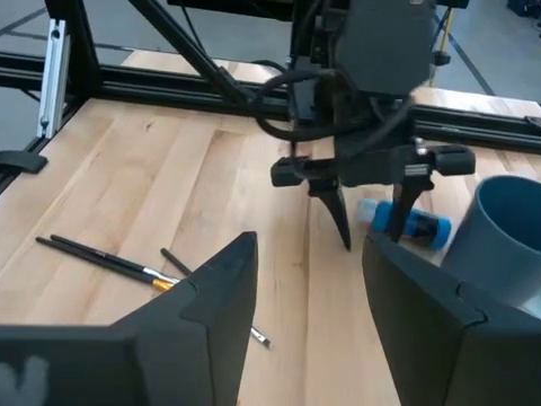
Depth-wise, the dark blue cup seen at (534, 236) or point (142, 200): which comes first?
the dark blue cup seen at (534, 236)

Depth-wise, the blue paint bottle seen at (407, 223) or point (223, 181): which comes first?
the blue paint bottle seen at (407, 223)

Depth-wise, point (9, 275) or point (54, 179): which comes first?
point (9, 275)

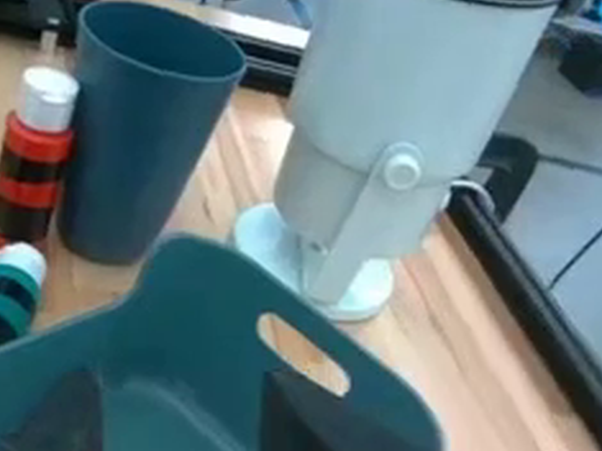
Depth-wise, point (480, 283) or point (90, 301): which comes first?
point (90, 301)

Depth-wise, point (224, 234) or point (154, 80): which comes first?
point (154, 80)

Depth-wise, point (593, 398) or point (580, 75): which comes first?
point (593, 398)

